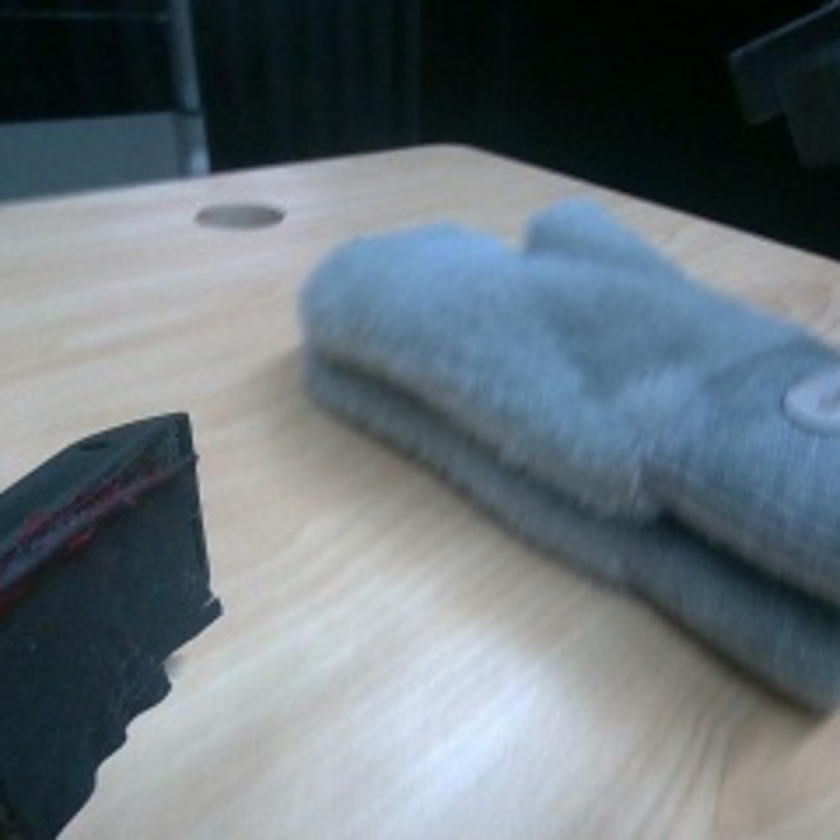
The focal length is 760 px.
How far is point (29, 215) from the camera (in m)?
0.421
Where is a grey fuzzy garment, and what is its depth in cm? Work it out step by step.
Pixel: (568, 376)
Endpoints: (565, 558), (702, 290)
Size in the image = √((702 - 565)² + (558 - 290)²) = 301 px
Real size ≈ 8.4 cm
Distance from the camera = focal length · real size / size in the image = 760 · 8.4 / 301 = 21.2 cm
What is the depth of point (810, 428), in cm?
17.4
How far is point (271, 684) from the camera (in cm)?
17.0
